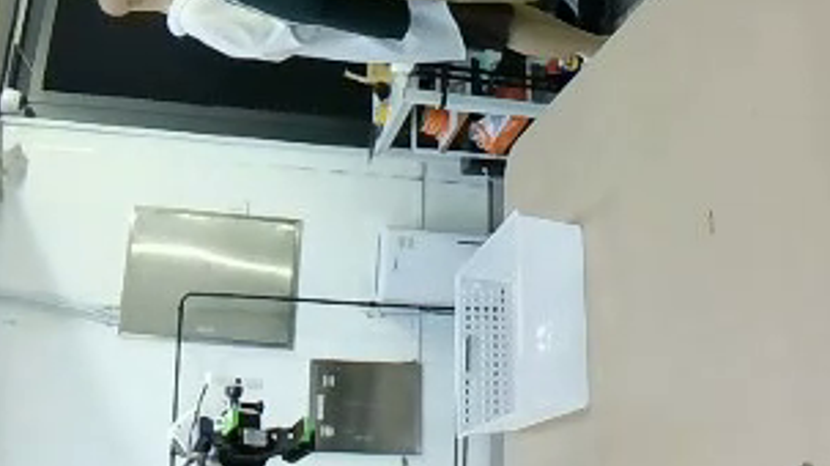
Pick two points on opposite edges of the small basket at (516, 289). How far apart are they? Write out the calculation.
Real span ≈ 23.8 cm
Edge pixels: (515, 215), (523, 426)
Apparent span = √((523 - 515)² + (426 - 215)²) = 211 px
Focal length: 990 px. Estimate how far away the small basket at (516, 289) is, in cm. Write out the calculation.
Distance from the camera = focal length × real span / apparent span = 990 × 23.8 / 211 = 111.7 cm
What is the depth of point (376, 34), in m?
2.319
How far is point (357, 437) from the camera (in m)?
4.190
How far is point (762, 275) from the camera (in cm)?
67.0
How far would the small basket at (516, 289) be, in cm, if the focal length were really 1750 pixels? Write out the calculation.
Distance from the camera = focal length × real span / apparent span = 1750 × 23.8 / 211 = 197.4 cm
